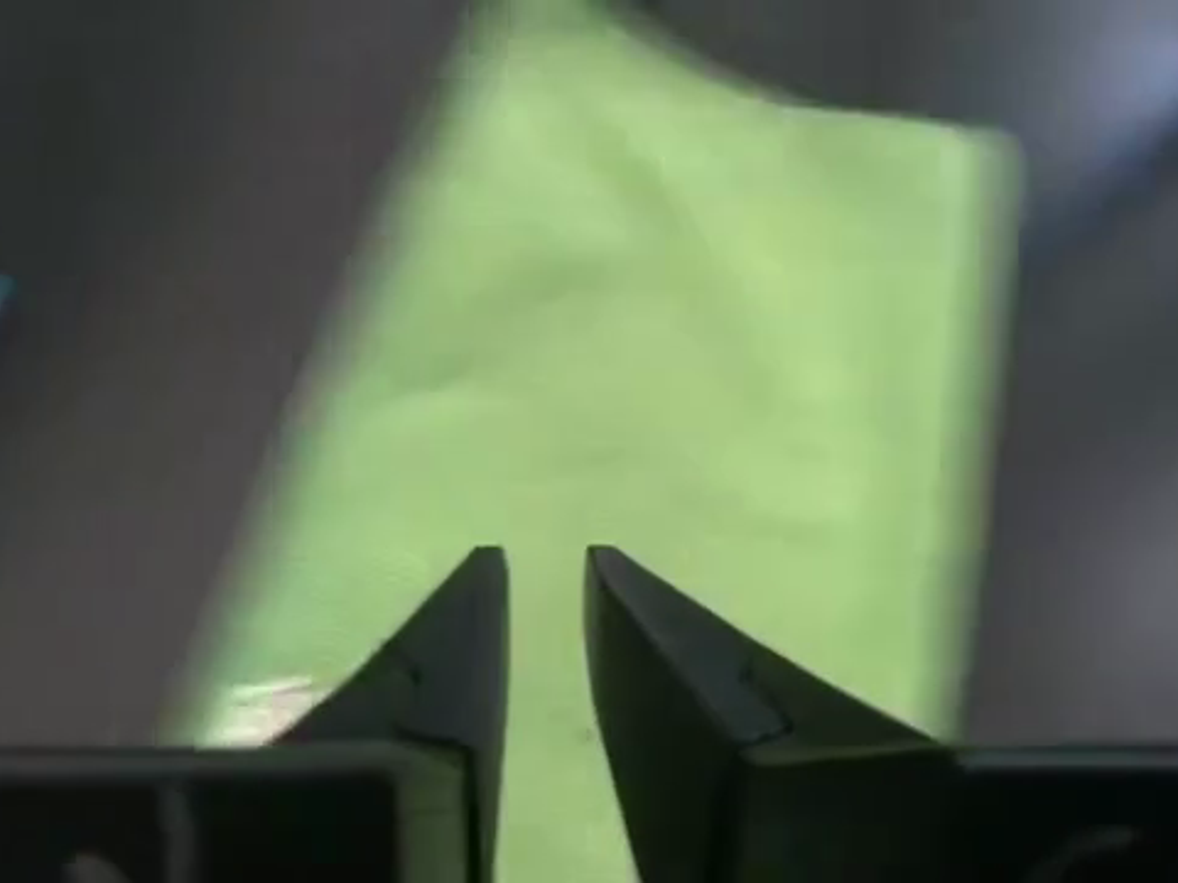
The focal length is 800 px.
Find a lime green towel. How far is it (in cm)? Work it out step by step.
Location: (651, 364)
Endpoints: (312, 370), (965, 579)
Apparent size = sqrt((965 - 312)**2 + (579 - 370)**2) = 686 px
True size ~ 21.2 cm
Depth = focal length * true size / apparent size = 800 * 21.2 / 686 = 24.7 cm
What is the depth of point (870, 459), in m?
0.25
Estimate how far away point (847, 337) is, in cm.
26.3
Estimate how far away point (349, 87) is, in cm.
25.8
